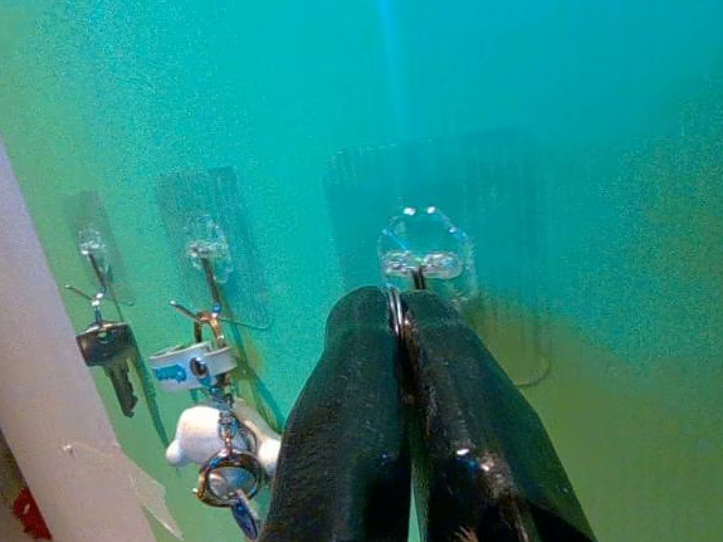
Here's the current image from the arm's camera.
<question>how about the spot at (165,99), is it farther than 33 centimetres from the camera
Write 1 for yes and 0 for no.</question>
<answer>0</answer>
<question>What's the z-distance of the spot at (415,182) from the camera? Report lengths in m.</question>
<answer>Around 0.113 metres</answer>
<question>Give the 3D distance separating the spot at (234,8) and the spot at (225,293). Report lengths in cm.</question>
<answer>Around 9.4 centimetres</answer>
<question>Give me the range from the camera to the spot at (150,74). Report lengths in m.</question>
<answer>Around 0.165 metres</answer>
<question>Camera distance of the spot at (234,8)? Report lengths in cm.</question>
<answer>Around 12.9 centimetres</answer>
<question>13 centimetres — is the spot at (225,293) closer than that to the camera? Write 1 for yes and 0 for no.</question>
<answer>0</answer>
